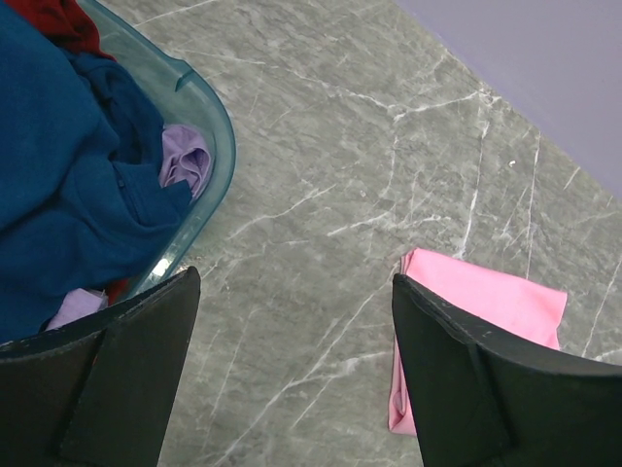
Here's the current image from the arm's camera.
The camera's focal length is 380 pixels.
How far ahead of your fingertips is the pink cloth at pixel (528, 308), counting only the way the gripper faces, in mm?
142 mm

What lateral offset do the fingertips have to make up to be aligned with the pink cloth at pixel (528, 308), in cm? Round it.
Right by 27 cm

